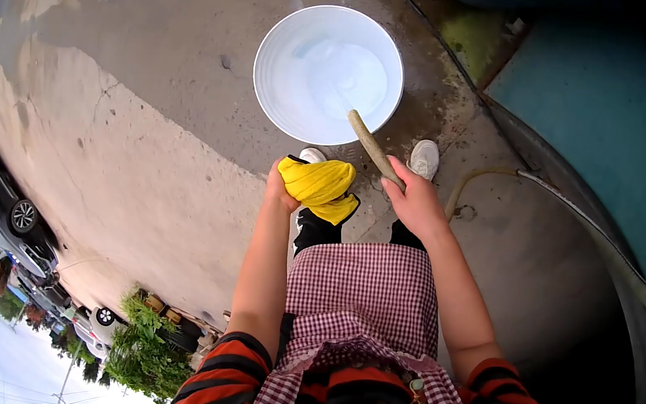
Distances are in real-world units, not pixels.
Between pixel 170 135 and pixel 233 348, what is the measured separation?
3.711 feet

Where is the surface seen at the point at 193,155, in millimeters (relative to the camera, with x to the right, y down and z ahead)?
(-609, -230, 1073)

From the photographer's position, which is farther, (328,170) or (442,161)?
(442,161)

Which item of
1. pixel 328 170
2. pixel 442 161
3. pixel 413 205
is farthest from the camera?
pixel 442 161

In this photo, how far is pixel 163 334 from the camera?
2.602 meters

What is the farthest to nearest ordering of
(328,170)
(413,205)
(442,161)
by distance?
(442,161)
(328,170)
(413,205)

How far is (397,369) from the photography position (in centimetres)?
23.0

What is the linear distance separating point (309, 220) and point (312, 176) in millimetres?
352

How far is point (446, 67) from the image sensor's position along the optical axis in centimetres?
68.4

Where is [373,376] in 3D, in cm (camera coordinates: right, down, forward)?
(5.3, 16.9, 20.2)

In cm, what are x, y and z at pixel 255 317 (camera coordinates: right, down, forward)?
(-8.9, 15.3, 30.4)

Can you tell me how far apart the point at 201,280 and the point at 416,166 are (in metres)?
1.742

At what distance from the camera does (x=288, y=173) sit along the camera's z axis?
44.7cm

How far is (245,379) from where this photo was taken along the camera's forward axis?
0.578 feet

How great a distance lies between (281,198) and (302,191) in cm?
4.0

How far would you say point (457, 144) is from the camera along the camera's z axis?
78.5cm

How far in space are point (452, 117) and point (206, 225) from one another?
1.306m

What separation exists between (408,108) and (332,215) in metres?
0.516

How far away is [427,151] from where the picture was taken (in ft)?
2.541

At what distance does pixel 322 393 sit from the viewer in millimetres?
192

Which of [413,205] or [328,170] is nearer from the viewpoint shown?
[413,205]

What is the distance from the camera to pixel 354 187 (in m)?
0.992
